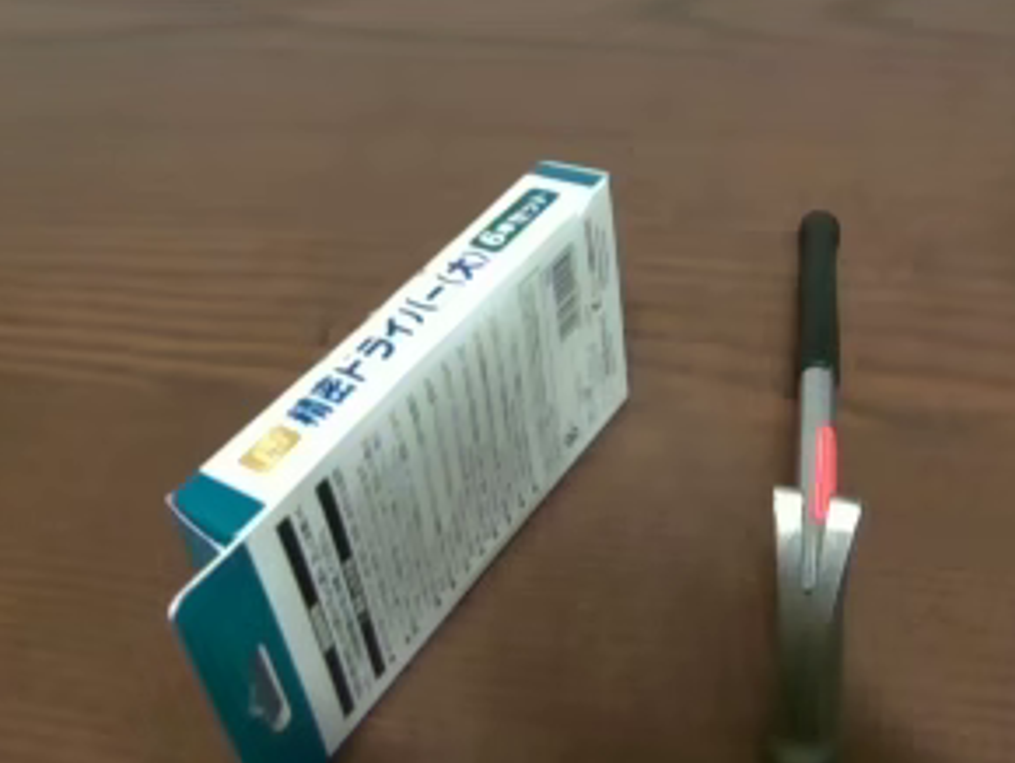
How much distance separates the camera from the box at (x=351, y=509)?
23.0cm.

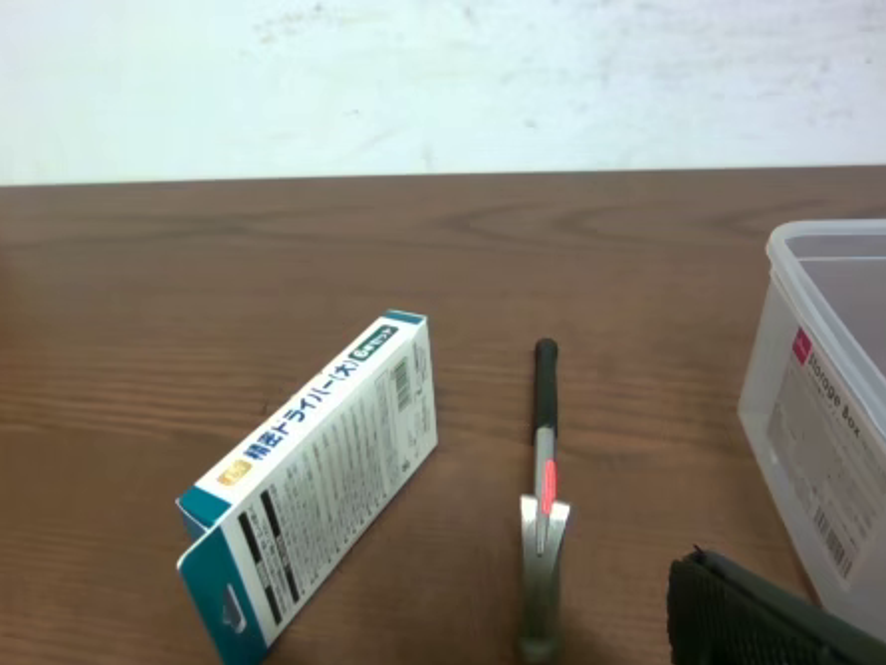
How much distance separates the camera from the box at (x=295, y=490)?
23.6cm.

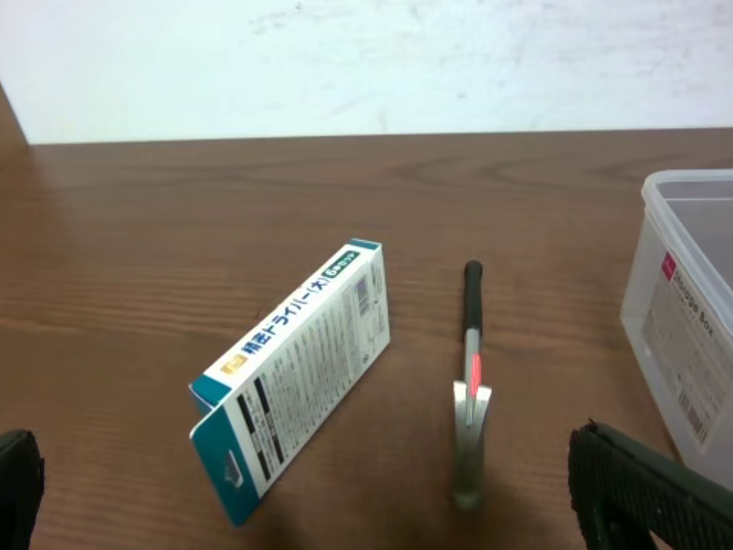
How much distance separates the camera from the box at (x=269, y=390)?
23.0cm.

